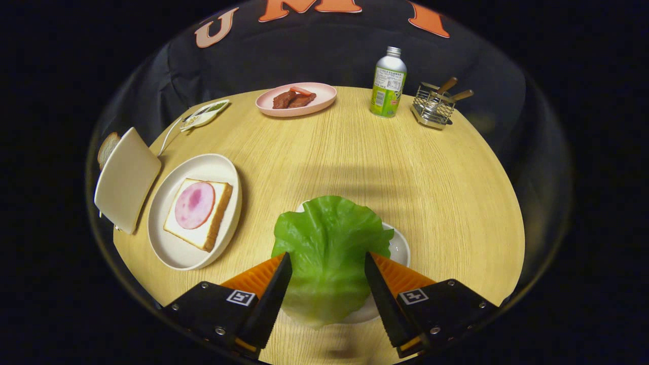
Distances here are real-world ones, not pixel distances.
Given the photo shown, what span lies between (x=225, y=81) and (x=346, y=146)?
768mm

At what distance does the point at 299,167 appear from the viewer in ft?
0.798

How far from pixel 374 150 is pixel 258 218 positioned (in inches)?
8.25

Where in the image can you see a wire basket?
(431, 109)

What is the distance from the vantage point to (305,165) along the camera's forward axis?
24.5cm

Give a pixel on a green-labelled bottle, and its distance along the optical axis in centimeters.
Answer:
(388, 83), 22.8 centimeters

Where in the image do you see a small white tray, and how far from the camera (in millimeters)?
(400, 249), 159 millimeters

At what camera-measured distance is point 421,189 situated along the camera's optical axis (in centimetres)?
21.5

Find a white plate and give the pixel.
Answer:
(175,249)

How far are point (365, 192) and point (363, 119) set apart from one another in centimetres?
19.0

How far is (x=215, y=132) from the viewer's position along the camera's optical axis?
316mm

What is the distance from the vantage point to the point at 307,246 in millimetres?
140

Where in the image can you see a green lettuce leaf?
(327, 249)

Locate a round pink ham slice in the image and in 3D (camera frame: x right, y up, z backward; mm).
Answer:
[194,204], at (-180, -24, -168)

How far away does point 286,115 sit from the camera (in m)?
0.302

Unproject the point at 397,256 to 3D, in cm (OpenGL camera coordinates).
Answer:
(7.4, -8.4, -15.7)

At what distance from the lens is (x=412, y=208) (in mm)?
202

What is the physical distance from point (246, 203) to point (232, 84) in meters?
0.747

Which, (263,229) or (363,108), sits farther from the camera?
(363,108)

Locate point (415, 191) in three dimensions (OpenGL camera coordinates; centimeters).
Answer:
(12.2, -0.4, -21.4)

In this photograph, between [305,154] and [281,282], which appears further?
[305,154]

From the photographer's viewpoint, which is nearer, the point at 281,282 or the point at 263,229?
the point at 281,282

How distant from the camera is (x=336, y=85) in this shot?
0.497 meters
